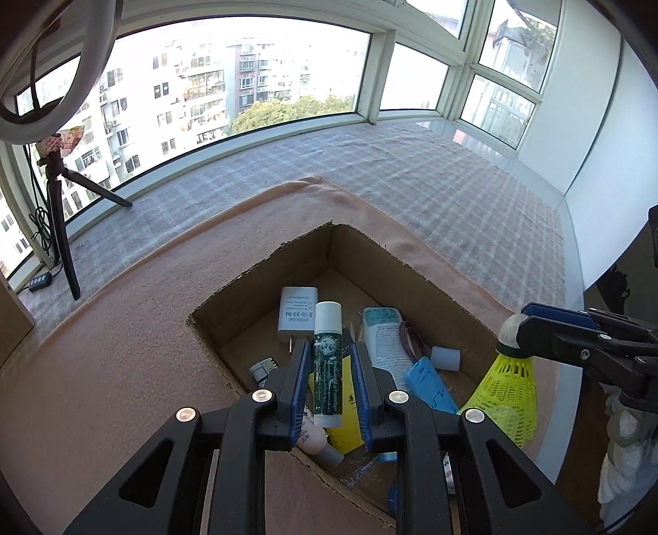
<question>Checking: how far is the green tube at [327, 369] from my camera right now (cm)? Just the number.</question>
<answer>11.0</answer>
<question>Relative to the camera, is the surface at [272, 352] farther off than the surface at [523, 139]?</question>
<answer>no</answer>
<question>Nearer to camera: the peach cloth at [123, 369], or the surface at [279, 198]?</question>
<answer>peach cloth at [123, 369]</answer>
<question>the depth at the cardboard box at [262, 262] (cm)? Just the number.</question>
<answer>20.1</answer>
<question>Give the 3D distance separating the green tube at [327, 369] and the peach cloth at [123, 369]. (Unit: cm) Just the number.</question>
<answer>22.3</answer>
